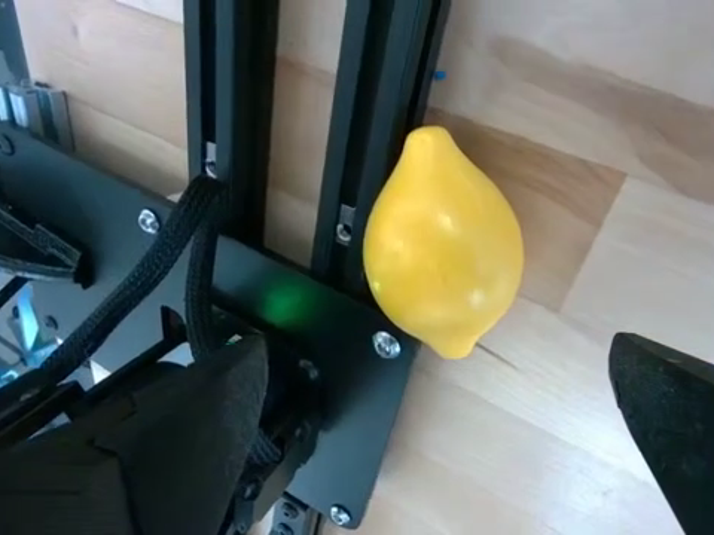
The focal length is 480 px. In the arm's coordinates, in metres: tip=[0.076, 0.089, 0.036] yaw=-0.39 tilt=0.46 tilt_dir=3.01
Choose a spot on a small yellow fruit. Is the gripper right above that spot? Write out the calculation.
Small yellow fruit: pixel (442, 232)
Where the gripper would land: (459, 307)
Offset right in the picture ~ -0.007 m
Offset up in the picture ~ 0.019 m
Picture right, in the arm's axes = (cos(yaw), sin(yaw)) = (cos(-0.39), sin(-0.39)) = (0.925, -0.380)
Picture up, in the arm's axes = (-sin(yaw), cos(yaw)) = (0.380, 0.925)
Move = offset right * picture right + offset up * picture up = -0.007 * (0.925, -0.380) + 0.019 * (0.380, 0.925) = (0.001, 0.020) m
Target = tip + move = (0.076, 0.089) + (0.001, 0.020) = (0.077, 0.109) m
Length of the move = sqrt(0.001**2 + 0.020**2) = 0.02002 m
Lined up (within 0.02 m)? 0.02002 >= 0.02, so no
